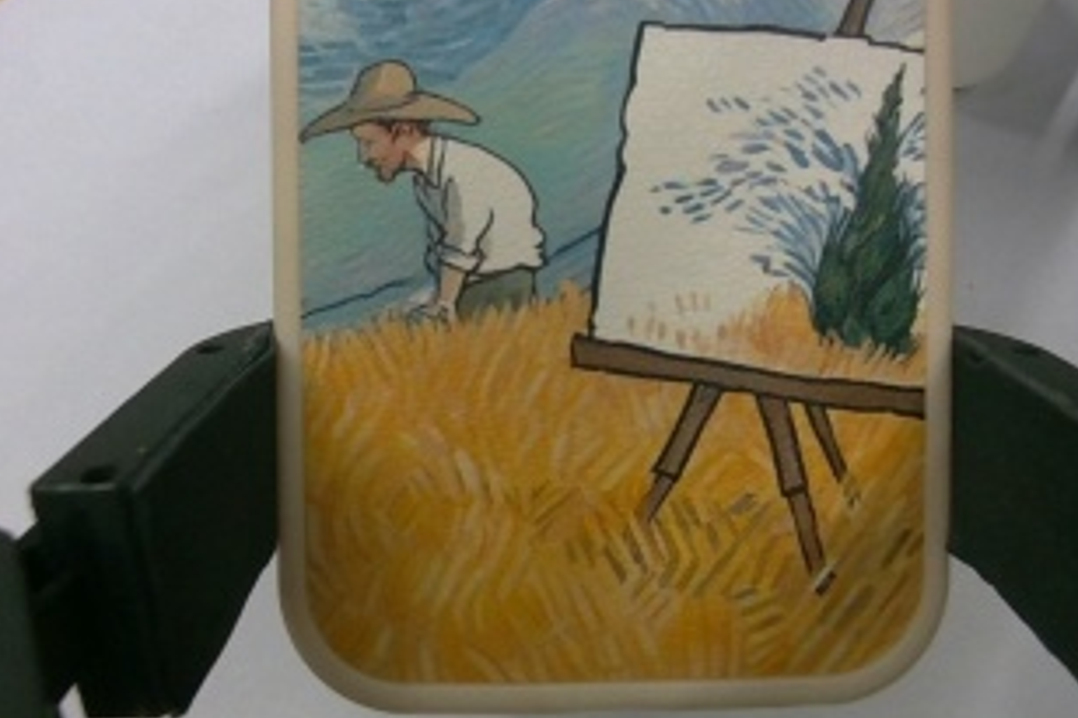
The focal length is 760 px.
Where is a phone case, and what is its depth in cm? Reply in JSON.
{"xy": [610, 82], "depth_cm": 8.2}
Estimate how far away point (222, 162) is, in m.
0.271
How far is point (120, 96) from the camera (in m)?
0.297
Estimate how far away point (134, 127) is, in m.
0.286
